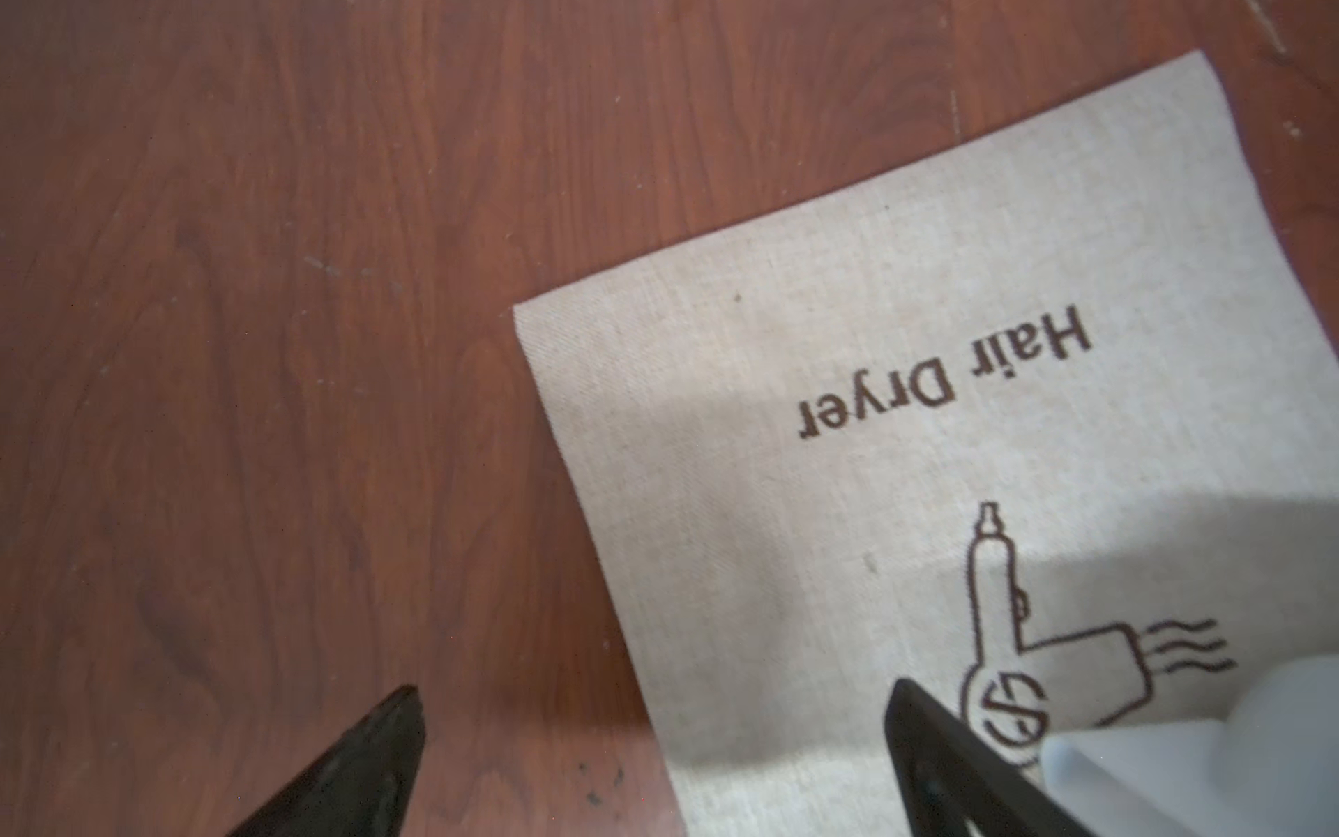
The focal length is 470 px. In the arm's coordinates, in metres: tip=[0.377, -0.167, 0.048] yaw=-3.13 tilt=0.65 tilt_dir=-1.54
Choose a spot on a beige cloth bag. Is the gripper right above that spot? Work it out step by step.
Beige cloth bag: at (946, 420)
Where the gripper would land: (662, 649)
Error right in the picture ≈ 0.082 m
Error up in the picture ≈ 0.058 m
Picture right, in the arm's axes = (cos(yaw), sin(yaw)) = (cos(-3.13), sin(-3.13)) = (-1.000, -0.012)
Picture up, in the arm's axes = (-sin(yaw), cos(yaw)) = (0.012, -1.000)
Move = error right × picture right + error up × picture up = 0.082 × (-1.000, -0.012) + 0.058 × (0.012, -1.000) = (-0.081, -0.059) m
Goal = tip + move = (0.377, -0.167) + (-0.081, -0.059) = (0.296, -0.226) m
Distance to move = √((-0.081)² + (-0.059)²) = 0.100 m
Lined up (within 0.02 m)? 0.100 ≥ 0.02, so no
